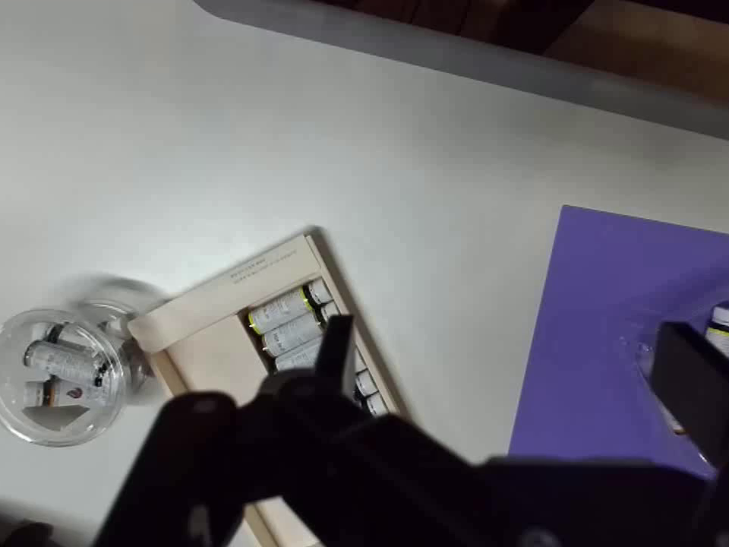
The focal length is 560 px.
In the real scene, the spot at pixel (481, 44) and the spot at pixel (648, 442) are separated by 40.7 cm, point to point.
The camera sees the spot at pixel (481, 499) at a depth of 7.6 cm.
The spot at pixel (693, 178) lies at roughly 48.1 cm from the camera.
